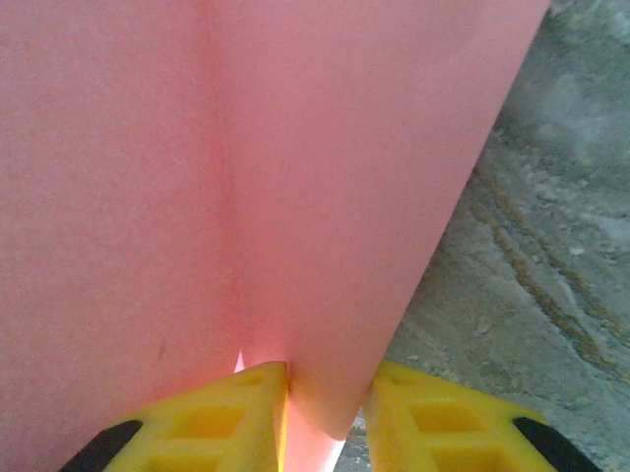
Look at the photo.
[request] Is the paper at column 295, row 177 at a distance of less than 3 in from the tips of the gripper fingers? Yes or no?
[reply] Yes.
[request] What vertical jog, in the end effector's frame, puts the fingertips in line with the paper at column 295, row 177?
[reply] Up 1.9 in.
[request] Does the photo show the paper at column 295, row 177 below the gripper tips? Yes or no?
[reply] No.
